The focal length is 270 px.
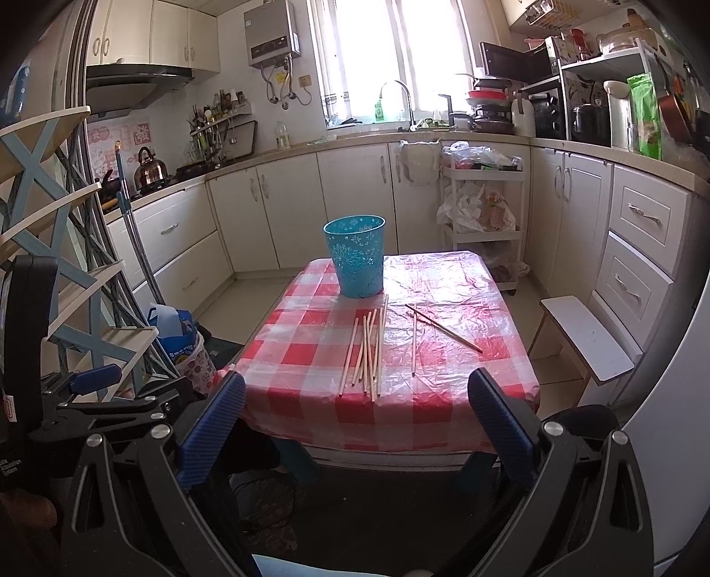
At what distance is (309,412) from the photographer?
39.0cm

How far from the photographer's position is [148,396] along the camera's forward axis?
0.116 metres

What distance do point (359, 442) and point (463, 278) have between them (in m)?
0.441

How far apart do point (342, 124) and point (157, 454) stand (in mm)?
2038

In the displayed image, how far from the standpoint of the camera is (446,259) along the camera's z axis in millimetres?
714

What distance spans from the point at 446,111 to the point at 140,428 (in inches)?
77.05

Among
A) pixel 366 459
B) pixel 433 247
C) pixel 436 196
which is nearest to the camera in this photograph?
pixel 366 459

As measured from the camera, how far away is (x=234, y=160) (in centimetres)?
169.6

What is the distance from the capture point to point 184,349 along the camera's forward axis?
29.77 inches

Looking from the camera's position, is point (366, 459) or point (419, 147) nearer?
point (366, 459)

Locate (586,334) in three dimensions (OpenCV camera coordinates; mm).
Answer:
(679, 109, 589)

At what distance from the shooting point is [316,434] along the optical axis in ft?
1.345

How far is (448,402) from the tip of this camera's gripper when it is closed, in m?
0.271

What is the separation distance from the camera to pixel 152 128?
1.315 metres

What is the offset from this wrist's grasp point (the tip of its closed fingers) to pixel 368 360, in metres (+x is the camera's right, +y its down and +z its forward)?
(0.017, 0.067, 0.316)

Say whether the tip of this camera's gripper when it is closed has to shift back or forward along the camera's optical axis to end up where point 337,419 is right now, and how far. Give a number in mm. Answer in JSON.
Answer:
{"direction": "forward", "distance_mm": 253}

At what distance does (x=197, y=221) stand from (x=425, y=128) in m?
1.394

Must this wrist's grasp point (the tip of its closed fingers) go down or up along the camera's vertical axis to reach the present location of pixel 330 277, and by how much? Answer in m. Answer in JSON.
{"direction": "up", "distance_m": 0.089}

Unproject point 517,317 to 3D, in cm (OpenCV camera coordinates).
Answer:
(73.2, 8.9, 109.0)

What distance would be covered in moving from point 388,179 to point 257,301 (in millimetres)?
1000

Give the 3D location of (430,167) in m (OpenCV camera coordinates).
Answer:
(0.328, -0.582, 1.096)

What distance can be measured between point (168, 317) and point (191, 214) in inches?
33.58

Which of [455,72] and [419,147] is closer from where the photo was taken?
[419,147]

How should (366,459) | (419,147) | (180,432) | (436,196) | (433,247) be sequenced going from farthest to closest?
1. (433,247)
2. (436,196)
3. (419,147)
4. (366,459)
5. (180,432)

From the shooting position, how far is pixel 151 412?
0.336ft

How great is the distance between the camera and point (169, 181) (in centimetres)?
135.1

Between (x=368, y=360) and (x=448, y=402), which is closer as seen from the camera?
(x=448, y=402)
